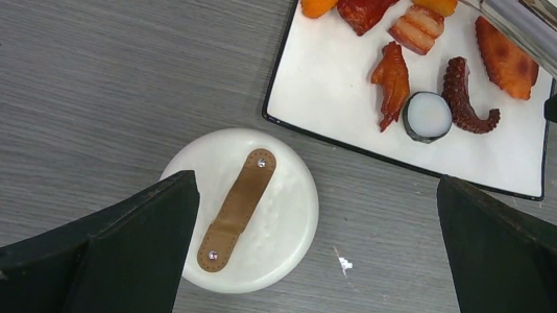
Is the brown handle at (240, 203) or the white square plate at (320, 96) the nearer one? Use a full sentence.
In this photo, of the brown handle at (240, 203) and the white square plate at (320, 96), the one closer to the camera is the brown handle.
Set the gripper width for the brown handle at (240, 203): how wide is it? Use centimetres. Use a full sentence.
The real width of the brown handle at (240, 203) is roughly 1.8 cm.
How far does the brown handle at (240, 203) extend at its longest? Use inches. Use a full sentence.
A ruler laid along the brown handle at (240, 203) would read about 3.2 in.
